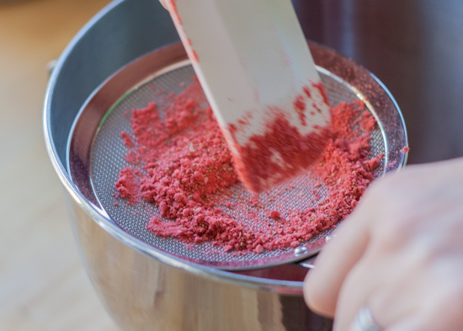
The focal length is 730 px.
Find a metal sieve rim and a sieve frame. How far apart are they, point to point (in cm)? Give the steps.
Metal sieve rim: at (83, 155), depth ≈ 39.6 cm
Sieve frame: at (172, 61), depth ≈ 44.9 cm
Difference in the image plane ≈ 7.4 cm
Depth difference = 44.9 − 39.6 = 5.3 cm
Distance = √(difference in the image plane² + depth difference²) = √(7.4² + 5.3²) = 9.1 cm
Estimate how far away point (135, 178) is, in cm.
39.4
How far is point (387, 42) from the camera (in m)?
0.463
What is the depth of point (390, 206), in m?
0.239
